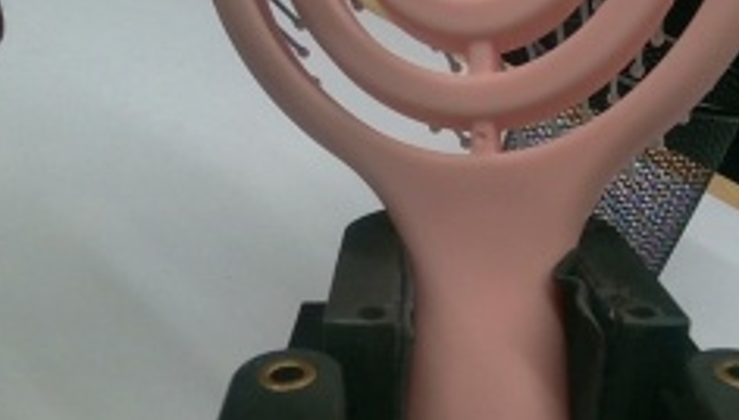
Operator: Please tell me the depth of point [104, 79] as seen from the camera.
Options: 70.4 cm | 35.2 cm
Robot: 35.2 cm
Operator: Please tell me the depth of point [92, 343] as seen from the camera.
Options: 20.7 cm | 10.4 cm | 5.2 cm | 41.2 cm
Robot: 20.7 cm
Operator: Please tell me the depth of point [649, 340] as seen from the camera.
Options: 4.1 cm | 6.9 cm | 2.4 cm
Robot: 6.9 cm
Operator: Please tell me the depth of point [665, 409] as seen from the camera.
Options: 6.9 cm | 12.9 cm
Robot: 6.9 cm
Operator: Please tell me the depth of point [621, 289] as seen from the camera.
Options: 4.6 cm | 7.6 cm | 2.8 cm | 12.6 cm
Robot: 7.6 cm
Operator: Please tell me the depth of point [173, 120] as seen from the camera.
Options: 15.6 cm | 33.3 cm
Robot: 33.3 cm
